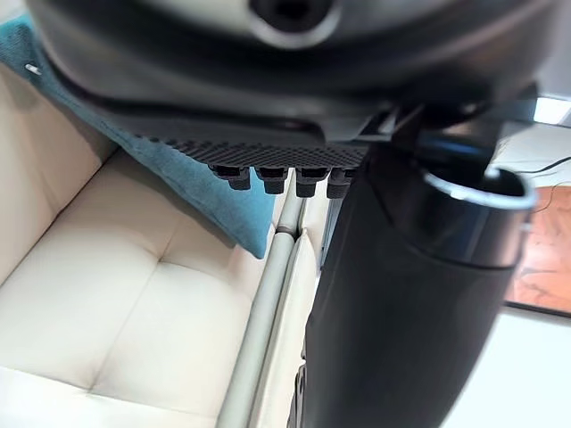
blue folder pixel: blue folder not found
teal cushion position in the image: <193, 191>
